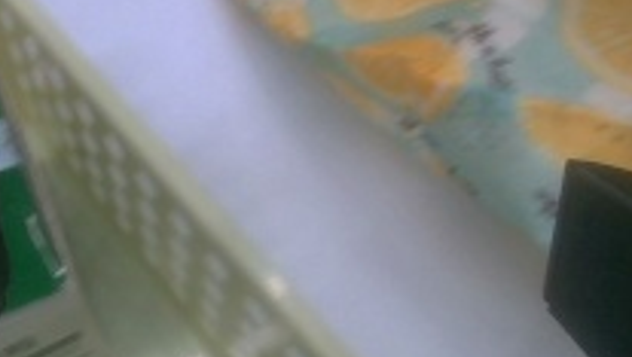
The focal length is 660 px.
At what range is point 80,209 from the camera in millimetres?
235

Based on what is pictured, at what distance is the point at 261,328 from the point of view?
16.8 centimetres

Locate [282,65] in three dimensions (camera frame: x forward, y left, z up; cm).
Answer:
(28.2, 1.5, 4.8)

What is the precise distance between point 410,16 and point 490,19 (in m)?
0.025

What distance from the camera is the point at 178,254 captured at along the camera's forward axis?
188 millimetres

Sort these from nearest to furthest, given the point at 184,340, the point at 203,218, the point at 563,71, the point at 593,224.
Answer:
the point at 593,224, the point at 203,218, the point at 563,71, the point at 184,340

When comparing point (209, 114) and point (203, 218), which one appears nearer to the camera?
point (203, 218)

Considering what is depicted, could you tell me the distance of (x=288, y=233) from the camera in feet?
0.808

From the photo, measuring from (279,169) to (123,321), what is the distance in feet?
0.271

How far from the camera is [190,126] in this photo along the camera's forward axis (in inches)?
10.28

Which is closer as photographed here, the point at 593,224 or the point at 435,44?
the point at 593,224

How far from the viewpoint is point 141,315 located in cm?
22.2

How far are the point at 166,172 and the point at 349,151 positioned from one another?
0.117 m

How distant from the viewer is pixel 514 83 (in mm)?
190

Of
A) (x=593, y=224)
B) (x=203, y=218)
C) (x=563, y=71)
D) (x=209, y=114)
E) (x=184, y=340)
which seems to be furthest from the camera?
(x=209, y=114)

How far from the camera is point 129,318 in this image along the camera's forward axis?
0.725 ft

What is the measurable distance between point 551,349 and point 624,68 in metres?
0.103

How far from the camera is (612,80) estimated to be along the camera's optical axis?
187 millimetres

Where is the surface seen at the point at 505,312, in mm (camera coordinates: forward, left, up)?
(246, -64, -47)

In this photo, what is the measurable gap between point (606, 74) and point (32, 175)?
0.502ft

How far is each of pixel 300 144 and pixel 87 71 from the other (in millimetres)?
109

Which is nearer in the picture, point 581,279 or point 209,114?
point 581,279

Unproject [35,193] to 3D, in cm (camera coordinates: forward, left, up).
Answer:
(15.8, 7.1, -0.4)
